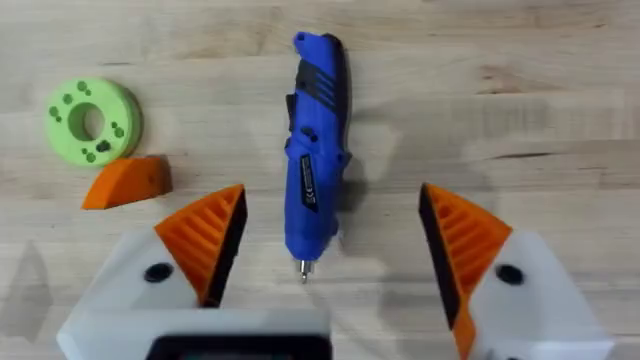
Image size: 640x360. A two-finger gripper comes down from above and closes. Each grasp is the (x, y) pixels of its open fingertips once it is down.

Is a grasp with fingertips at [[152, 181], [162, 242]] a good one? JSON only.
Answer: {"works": false, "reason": "misses"}

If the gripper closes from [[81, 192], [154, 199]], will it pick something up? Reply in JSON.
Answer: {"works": true}

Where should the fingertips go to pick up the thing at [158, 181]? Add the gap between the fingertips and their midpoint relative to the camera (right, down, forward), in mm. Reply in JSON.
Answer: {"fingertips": [[118, 221], [124, 151]], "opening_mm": 61, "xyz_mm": [-174, 11, 314]}

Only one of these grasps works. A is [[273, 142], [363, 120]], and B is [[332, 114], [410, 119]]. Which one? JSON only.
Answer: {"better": "A", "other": "finger_hits_object"}

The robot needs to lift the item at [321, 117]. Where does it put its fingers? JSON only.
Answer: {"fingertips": [[277, 148], [362, 148]]}

